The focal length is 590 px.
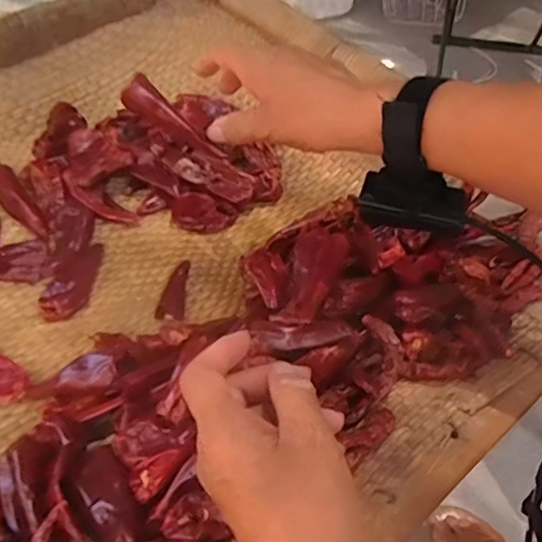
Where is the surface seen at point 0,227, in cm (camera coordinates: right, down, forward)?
(-23.9, -3.9, 56.5)

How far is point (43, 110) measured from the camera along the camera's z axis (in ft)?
2.158

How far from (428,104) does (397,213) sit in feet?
0.251

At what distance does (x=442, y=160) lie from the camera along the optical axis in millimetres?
341

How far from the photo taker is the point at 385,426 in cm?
36.1

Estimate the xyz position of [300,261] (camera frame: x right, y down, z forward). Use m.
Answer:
(0.024, -0.007, 0.446)

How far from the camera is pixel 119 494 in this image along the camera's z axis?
0.350 metres

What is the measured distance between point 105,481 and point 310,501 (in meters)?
0.164

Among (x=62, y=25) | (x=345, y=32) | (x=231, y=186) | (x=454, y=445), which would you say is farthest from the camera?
(x=345, y=32)

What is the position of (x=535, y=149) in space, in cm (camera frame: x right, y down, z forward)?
(14.1, -6.5, 30.2)

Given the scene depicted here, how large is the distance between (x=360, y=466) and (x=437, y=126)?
206mm

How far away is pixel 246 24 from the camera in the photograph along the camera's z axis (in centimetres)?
66.2

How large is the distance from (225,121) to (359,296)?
0.513ft

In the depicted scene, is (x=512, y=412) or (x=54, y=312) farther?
(x=54, y=312)

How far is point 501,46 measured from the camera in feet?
5.792

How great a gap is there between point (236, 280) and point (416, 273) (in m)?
0.158

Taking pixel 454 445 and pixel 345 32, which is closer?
pixel 454 445

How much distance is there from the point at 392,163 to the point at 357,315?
0.116 m

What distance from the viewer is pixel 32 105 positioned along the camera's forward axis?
648 mm

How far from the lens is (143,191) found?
23.54 inches

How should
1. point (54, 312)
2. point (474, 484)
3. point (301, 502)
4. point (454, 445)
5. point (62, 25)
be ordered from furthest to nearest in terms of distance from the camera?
point (474, 484), point (62, 25), point (54, 312), point (454, 445), point (301, 502)

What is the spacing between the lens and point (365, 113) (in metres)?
0.350

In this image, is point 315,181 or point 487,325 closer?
point 487,325
